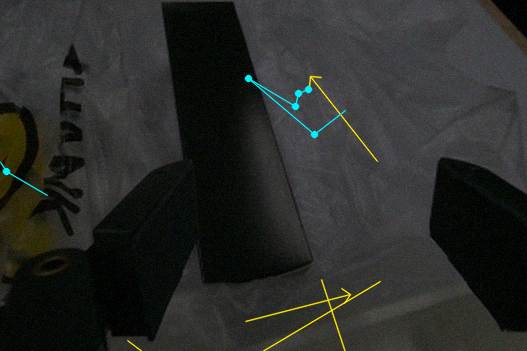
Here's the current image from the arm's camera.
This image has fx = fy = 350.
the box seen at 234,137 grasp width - 46 millimetres.
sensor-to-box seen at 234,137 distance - 182 millimetres.
